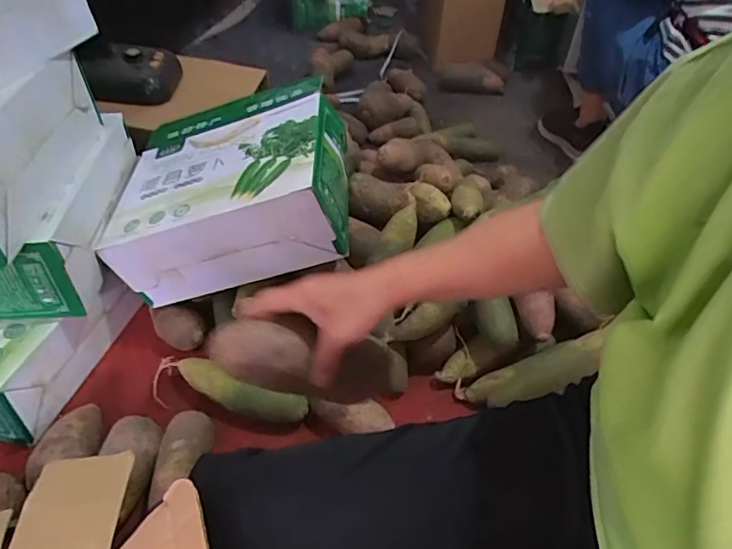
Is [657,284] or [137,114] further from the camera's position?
[137,114]

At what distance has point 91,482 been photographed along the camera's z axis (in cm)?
38.2

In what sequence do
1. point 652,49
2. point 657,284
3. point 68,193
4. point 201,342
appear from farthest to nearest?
point 652,49 → point 201,342 → point 68,193 → point 657,284

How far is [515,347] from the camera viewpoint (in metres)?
0.83

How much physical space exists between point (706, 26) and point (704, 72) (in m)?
0.87

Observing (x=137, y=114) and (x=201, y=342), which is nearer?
(x=201, y=342)

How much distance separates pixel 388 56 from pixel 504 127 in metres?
0.47

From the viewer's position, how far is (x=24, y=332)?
2.480 ft

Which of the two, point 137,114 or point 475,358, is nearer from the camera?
point 475,358

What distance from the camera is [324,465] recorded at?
1.117 ft

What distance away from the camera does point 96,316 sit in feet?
2.79

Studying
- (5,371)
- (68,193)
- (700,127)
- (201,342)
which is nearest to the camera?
(700,127)

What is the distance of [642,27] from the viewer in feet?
3.51

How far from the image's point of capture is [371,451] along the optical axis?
354 millimetres

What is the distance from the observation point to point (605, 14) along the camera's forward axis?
4.108 feet

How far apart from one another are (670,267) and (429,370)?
24.35 inches

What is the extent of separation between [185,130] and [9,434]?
0.57m

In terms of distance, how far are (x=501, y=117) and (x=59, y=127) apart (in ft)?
4.27

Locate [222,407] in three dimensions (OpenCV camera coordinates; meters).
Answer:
(-0.216, 0.199, 0.806)

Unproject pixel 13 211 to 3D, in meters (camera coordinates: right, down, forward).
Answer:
(-0.431, -0.077, 0.658)

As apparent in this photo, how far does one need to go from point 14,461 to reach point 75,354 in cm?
16.7

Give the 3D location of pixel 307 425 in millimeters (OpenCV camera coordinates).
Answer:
(-87, 227, 806)

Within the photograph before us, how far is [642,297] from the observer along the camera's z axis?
30.5 centimetres
